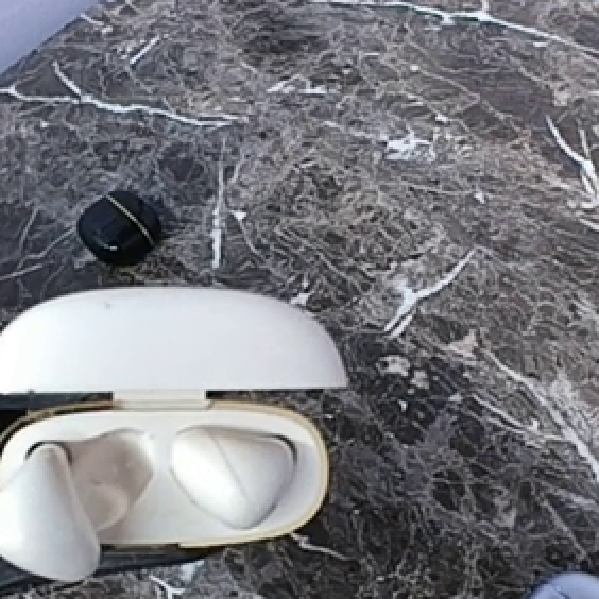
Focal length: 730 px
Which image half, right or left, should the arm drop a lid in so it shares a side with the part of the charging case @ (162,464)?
left
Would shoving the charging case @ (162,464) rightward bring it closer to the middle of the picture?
yes
